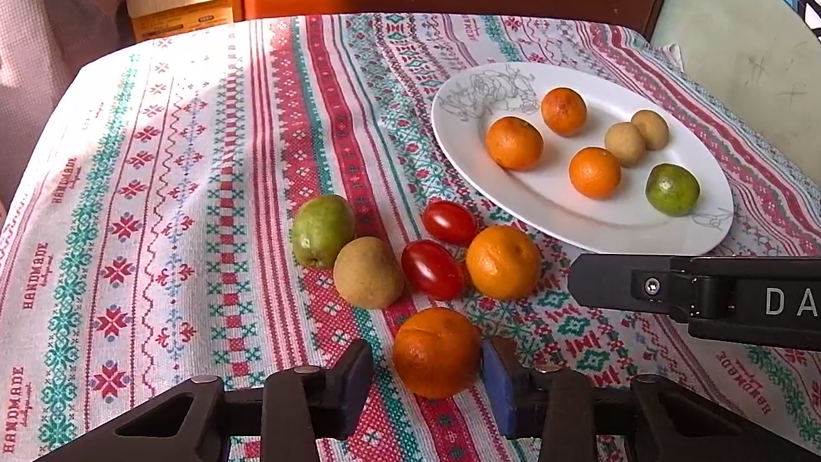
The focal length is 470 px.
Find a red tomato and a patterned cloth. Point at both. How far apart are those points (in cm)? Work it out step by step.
Red tomato: pixel (431, 268), depth ≈ 19.2 cm
Patterned cloth: pixel (145, 268), depth ≈ 18.4 cm
Gap across the image ≈ 13.0 cm
Depth gap = 19.2 - 18.4 = 0.8 cm
Straight-line distance = √(gap across the image² + depth gap²) = √(13.0² + 0.8²) = 13.0 cm
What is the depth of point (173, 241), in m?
0.194
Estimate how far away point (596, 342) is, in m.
0.190
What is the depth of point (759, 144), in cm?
33.4
